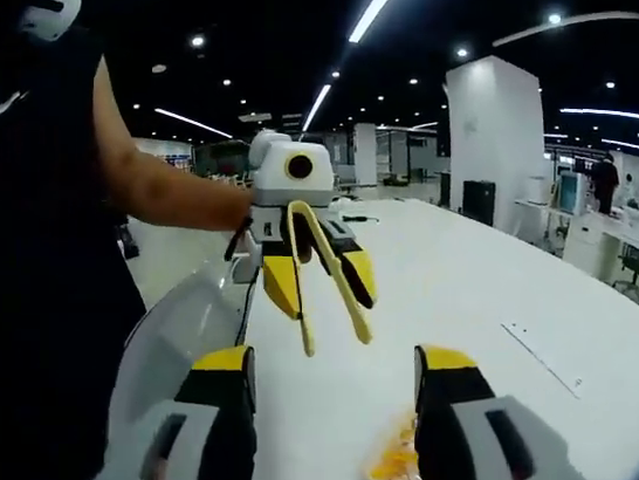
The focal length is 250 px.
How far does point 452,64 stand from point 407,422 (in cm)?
427.0

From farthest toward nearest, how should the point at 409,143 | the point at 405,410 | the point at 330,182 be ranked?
the point at 409,143, the point at 405,410, the point at 330,182

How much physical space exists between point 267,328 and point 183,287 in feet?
0.689

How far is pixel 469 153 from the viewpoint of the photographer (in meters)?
2.661

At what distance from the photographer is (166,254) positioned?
3.154m

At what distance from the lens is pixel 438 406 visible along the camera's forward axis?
58 mm

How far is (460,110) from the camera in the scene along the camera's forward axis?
104.87 inches

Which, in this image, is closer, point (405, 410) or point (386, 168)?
point (405, 410)

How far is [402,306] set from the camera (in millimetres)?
574

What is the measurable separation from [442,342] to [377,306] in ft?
0.644

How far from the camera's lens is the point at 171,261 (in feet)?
9.496

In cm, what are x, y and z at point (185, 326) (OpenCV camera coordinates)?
(-25.0, 15.7, 38.9)

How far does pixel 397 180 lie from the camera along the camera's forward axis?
545.0 cm

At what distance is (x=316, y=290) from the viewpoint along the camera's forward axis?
683mm

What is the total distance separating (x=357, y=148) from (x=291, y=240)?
569.3cm

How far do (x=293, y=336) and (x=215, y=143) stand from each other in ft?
20.286

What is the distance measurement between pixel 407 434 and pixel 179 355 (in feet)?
1.209

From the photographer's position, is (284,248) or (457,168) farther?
(457,168)

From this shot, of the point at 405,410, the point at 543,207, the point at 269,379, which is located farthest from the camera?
the point at 543,207

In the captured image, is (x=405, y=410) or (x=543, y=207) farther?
(x=543, y=207)

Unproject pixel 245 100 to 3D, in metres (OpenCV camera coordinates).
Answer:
(-1.622, -2.963, 4.483)

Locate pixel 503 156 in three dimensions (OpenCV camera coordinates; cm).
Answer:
(210.9, -98.1, 214.3)

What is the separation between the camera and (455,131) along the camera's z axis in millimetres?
2862
